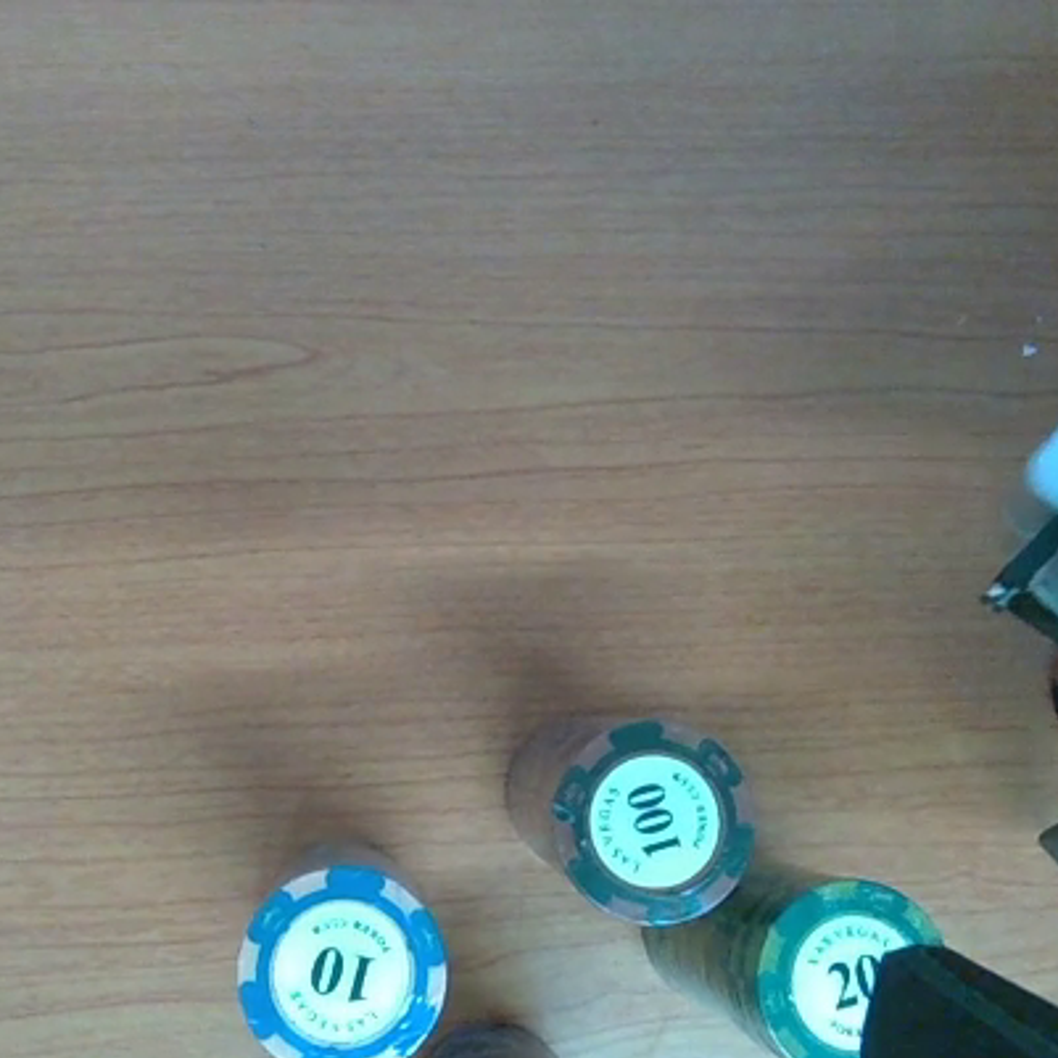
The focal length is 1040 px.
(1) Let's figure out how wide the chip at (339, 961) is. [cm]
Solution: About 3.9 cm
